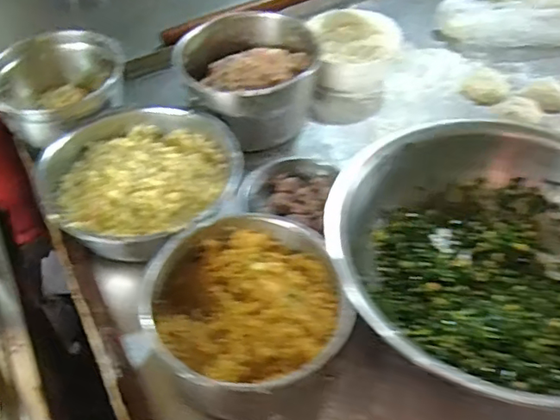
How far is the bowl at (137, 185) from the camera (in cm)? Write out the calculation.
Opposite edges: (32, 176), (243, 176)
Real size: about 29.5 cm
Size in the image = 243 - 32 = 211 px
Focal length: about 560 px
Depth = focal length * real size / size in the image = 560 * 29.5 / 211 = 78.3 cm
